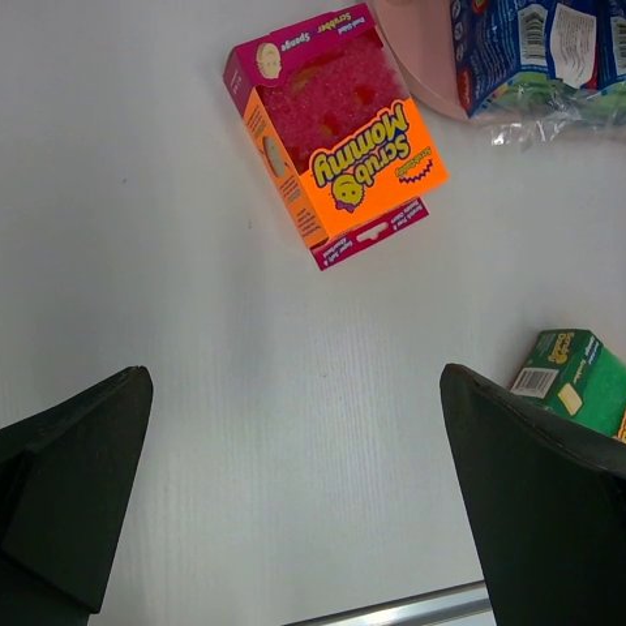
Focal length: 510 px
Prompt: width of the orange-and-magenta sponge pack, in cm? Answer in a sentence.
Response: It measures about 10.9 centimeters.

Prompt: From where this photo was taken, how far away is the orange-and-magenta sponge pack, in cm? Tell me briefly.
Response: Estimated at 33.0 centimeters.

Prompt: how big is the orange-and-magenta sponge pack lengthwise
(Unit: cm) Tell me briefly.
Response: Somewhere around 15.6 centimeters.

